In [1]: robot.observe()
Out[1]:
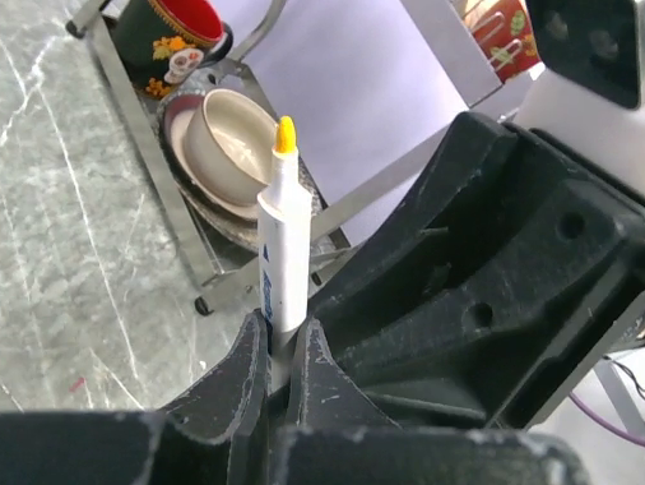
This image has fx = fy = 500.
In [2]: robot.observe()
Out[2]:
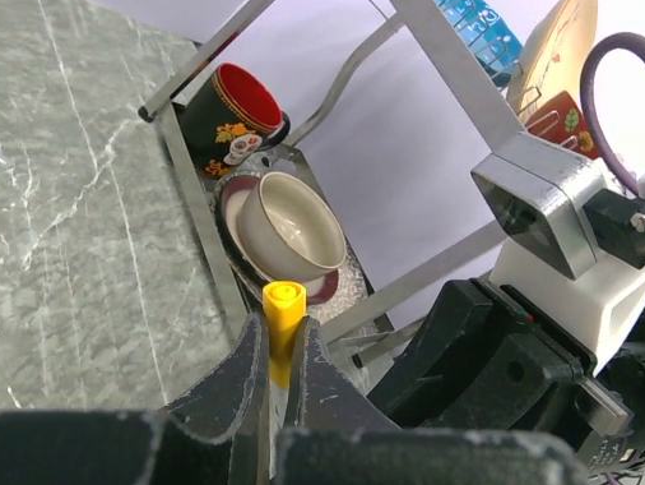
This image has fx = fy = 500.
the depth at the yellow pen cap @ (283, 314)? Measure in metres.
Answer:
It's roughly 0.13 m from the lens.
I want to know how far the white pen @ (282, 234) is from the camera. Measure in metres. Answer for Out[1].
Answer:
About 0.11 m.
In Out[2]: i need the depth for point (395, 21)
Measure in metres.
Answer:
About 0.71 m from the camera.
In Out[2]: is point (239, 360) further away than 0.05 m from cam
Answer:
yes
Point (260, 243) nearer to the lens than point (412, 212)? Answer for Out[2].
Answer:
yes
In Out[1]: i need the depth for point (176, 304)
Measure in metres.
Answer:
It's roughly 0.52 m from the lens.
